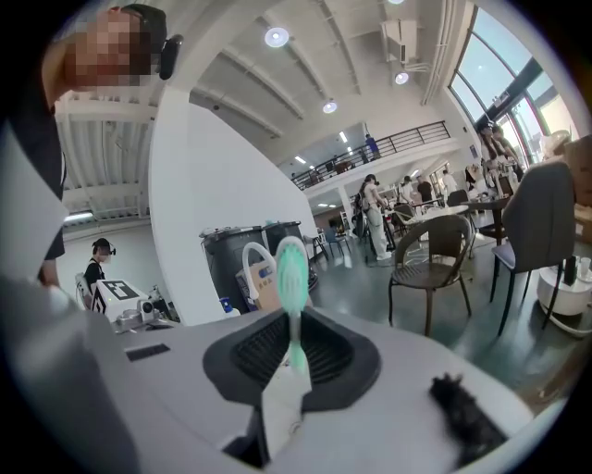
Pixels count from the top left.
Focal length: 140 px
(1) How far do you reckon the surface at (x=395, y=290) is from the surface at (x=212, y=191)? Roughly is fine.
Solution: Just about 8 feet.
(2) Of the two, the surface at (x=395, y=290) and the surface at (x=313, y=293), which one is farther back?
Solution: Probably the surface at (x=313, y=293).
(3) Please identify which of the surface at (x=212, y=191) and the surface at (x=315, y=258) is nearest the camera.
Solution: The surface at (x=212, y=191), it seems.
